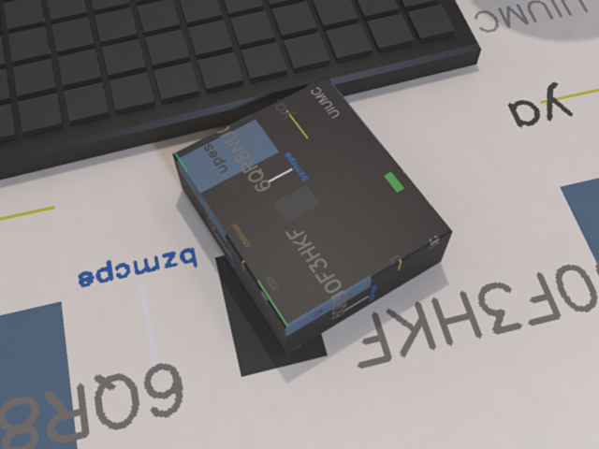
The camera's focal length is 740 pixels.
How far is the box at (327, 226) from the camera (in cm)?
28.4
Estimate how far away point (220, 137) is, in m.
0.28
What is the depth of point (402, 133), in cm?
31.6
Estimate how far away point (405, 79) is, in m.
0.33
